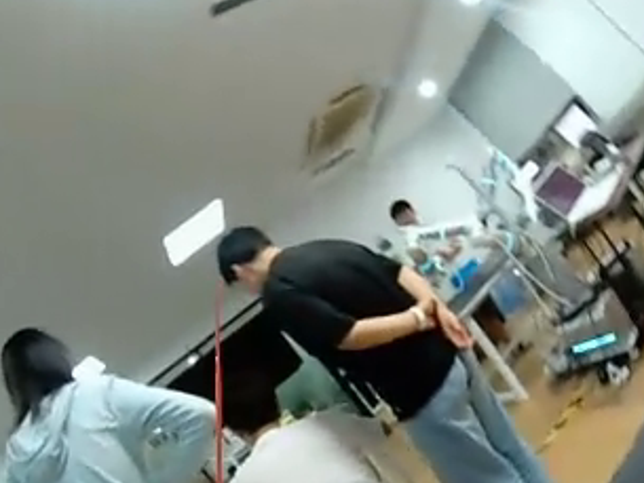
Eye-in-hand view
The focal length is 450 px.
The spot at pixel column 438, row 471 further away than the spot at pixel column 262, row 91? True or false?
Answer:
False.
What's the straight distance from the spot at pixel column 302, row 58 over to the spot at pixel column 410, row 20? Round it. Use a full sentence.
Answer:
The spot at pixel column 302, row 58 and the spot at pixel column 410, row 20 are 1.3m apart.
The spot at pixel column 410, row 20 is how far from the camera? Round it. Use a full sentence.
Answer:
Along the camera's viewing axis, the spot at pixel column 410, row 20 is 3.5m out.
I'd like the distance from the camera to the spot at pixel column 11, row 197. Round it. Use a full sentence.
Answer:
Measured from the camera, the spot at pixel column 11, row 197 is 1.8m away.
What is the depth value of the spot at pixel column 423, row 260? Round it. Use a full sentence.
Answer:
From the viewpoint of this photo, the spot at pixel column 423, row 260 is 2.7m away.
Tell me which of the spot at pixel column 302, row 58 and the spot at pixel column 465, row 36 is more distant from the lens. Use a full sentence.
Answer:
Between the spot at pixel column 302, row 58 and the spot at pixel column 465, row 36, the greater distance from the camera belongs to the spot at pixel column 465, row 36.
